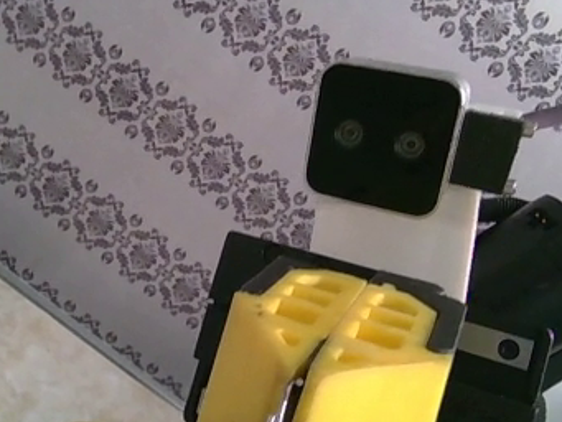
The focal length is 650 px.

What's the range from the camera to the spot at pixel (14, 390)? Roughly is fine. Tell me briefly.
Around 0.52 m.

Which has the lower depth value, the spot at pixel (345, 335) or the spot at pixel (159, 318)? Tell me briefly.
Should be the spot at pixel (345, 335).

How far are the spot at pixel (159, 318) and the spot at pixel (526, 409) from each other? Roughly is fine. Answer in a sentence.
It comes to 0.57 m.

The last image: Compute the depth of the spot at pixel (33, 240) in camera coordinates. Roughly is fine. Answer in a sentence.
I'd say 0.70 m.

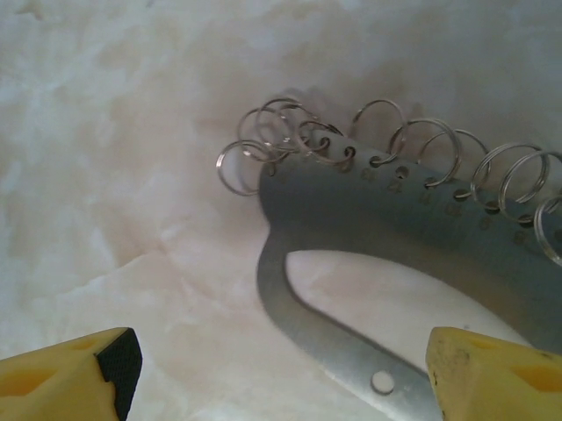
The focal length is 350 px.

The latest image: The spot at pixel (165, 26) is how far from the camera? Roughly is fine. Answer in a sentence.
The camera is 0.17 m from the spot at pixel (165, 26).

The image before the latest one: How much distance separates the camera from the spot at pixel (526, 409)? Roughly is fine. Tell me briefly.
Roughly 0.19 m from the viewpoint.

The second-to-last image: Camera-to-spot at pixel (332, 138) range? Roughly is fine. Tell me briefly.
Somewhere near 0.20 m.

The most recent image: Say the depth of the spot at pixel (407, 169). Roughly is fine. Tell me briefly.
0.12 m.

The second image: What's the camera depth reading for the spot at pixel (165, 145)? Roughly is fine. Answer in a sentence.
That's 0.17 m.

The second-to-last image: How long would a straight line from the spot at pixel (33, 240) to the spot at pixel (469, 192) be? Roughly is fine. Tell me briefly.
Roughly 0.60 m in a straight line.

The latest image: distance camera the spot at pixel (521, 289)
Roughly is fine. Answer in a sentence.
It's roughly 0.11 m from the lens.

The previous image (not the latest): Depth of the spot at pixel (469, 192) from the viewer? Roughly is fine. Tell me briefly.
Depth: 0.20 m.

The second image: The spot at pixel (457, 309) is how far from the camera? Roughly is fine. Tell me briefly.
About 0.11 m from the camera.

